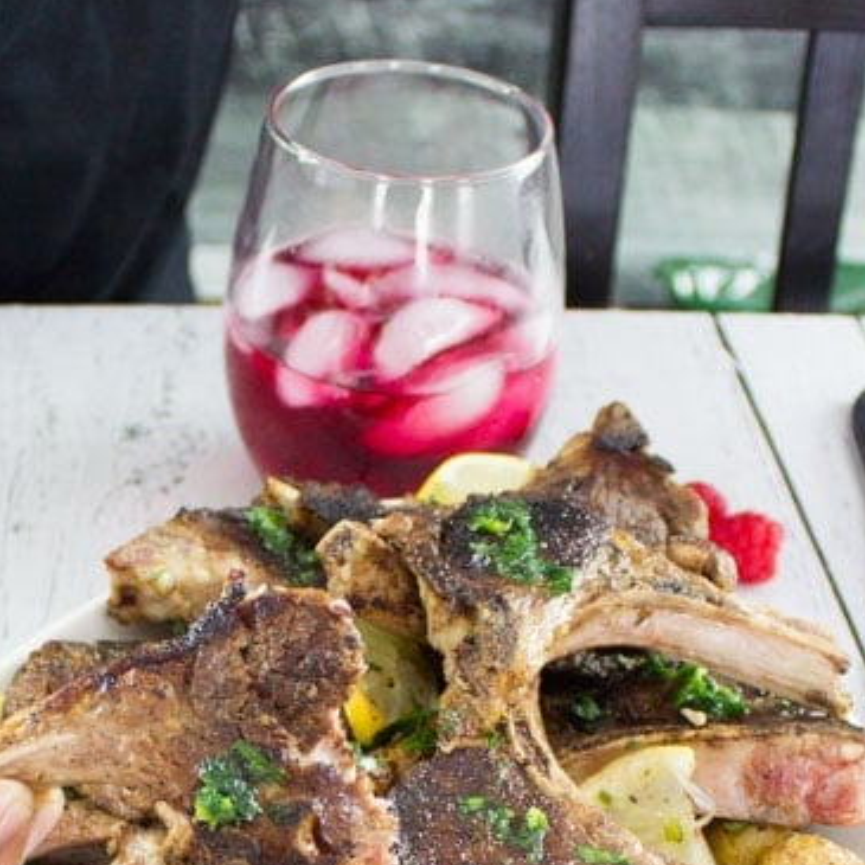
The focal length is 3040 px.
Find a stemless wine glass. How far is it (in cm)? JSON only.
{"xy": [396, 273], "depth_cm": 85.1}
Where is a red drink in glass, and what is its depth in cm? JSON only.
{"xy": [380, 356], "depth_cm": 86.0}
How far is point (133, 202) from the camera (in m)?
1.104
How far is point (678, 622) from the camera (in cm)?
76.1
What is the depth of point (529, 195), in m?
0.848
